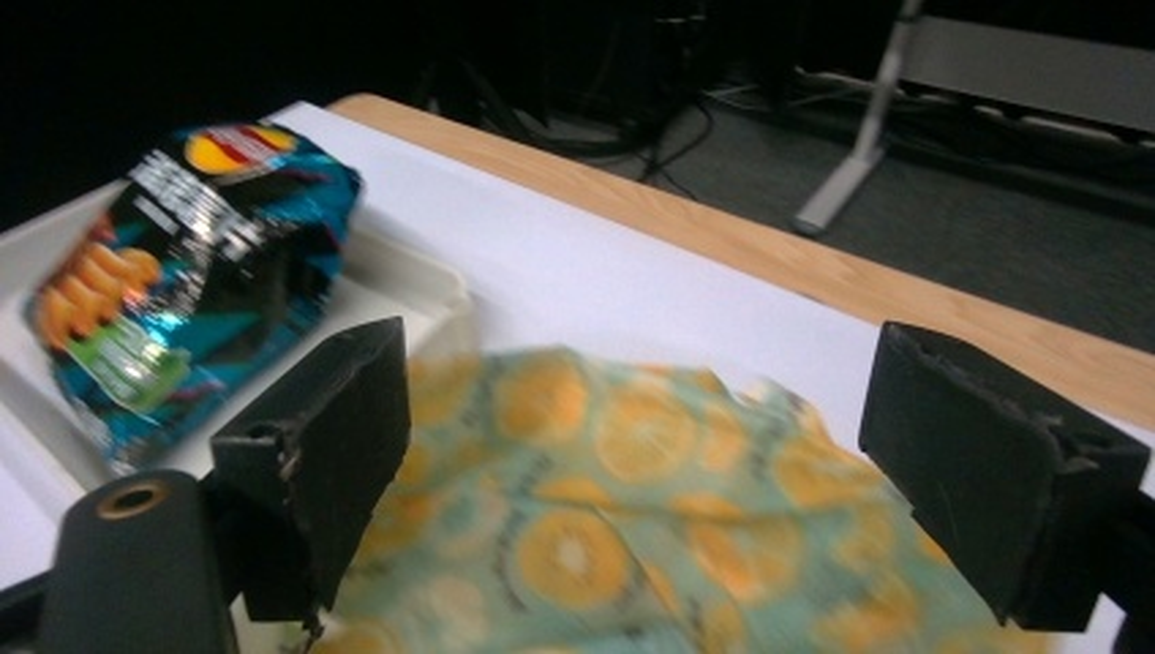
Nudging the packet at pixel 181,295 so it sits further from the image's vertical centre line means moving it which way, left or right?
Left
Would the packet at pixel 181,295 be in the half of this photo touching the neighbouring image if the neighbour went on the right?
No
